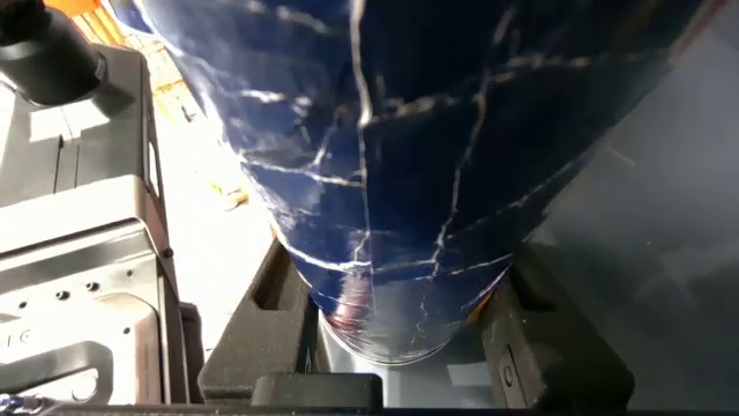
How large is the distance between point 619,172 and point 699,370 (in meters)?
0.10

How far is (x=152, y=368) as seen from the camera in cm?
29.9

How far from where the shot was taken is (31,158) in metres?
0.38

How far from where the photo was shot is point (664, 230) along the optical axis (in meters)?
0.19

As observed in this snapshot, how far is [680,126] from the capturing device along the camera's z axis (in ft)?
0.71

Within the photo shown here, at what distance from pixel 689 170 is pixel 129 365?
1.306ft

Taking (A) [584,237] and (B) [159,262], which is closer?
(A) [584,237]

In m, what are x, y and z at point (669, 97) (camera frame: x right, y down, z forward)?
(0.182, -0.069, 0.229)

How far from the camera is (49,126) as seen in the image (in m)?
0.40

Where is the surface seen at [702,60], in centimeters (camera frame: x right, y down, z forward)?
(21.0, -9.5, 23.8)

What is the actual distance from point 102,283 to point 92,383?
0.291 feet

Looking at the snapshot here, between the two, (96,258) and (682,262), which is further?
(96,258)

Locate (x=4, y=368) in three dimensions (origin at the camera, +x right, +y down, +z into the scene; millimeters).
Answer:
(-293, 126, 298)

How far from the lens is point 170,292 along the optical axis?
1.125ft

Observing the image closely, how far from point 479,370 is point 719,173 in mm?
166

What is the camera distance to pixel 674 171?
7.97 inches

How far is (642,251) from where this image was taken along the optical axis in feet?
0.61

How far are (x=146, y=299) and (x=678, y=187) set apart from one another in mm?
395

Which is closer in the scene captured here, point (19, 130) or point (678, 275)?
point (678, 275)

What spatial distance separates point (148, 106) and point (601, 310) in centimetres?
45.8

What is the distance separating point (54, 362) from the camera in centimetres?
30.1
